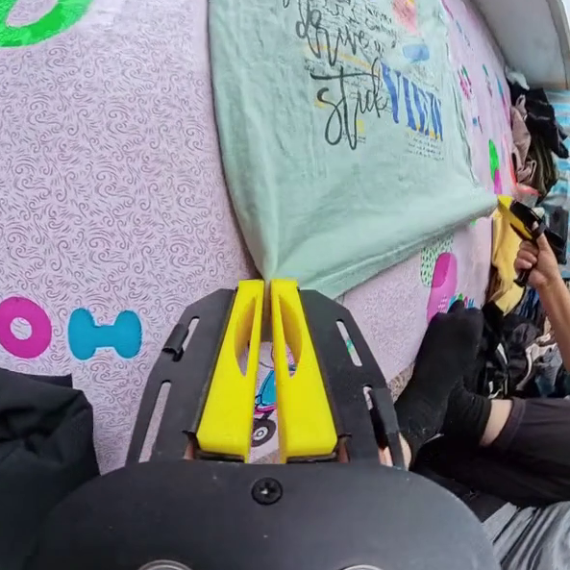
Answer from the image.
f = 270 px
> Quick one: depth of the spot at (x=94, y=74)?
4.6 inches or so.
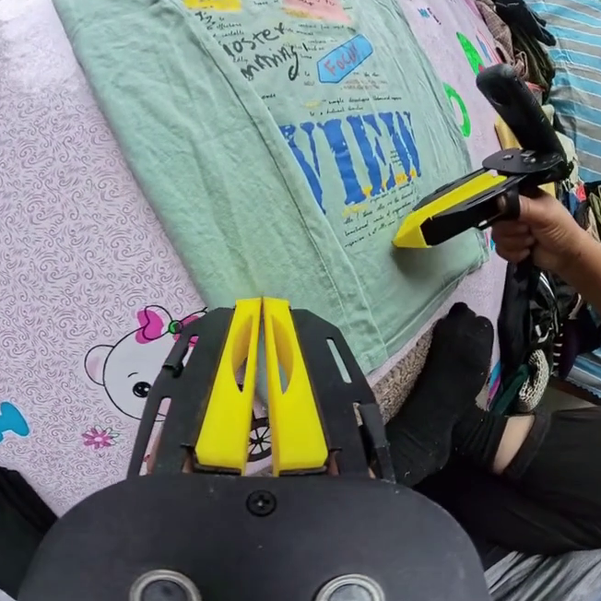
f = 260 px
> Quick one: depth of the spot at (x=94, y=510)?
1.3 inches or so.
